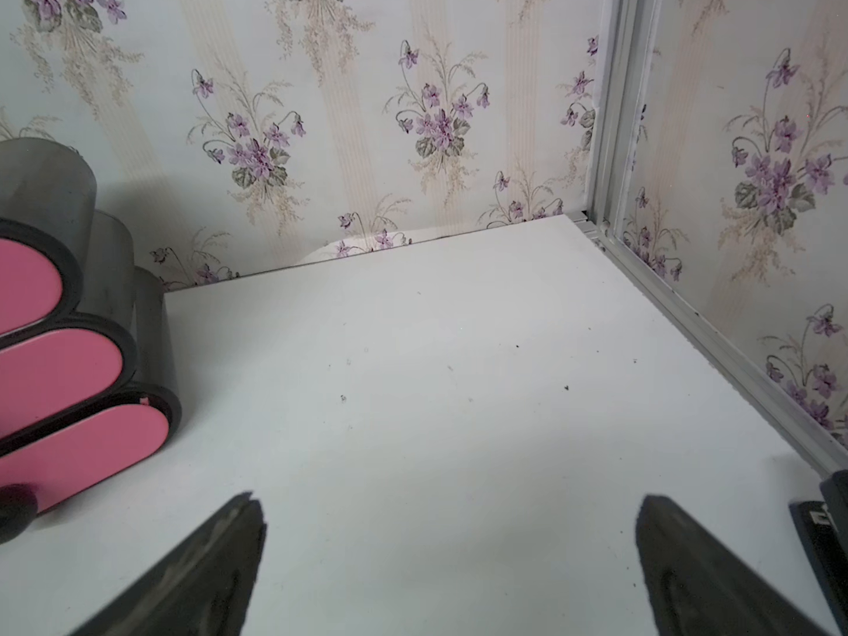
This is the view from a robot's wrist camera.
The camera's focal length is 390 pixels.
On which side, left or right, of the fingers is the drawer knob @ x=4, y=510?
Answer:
left
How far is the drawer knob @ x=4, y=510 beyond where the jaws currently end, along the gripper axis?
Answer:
approx. 90 millimeters
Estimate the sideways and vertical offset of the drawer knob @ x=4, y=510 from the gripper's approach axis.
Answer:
left: 262 millimeters, then down: 125 millimeters
